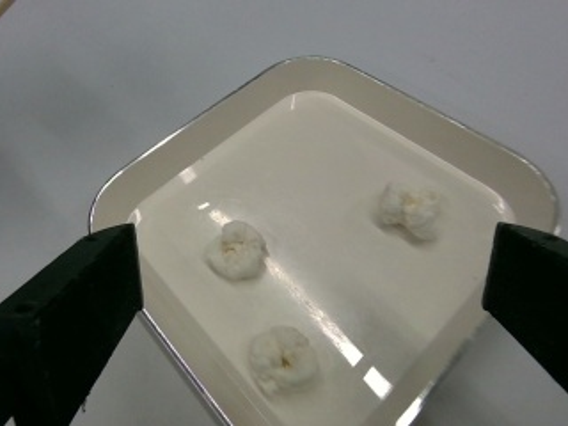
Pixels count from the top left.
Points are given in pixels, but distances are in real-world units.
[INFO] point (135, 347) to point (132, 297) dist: 0.07 m
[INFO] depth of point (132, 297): 0.09 m
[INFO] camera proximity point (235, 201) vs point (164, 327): Point (164, 327)
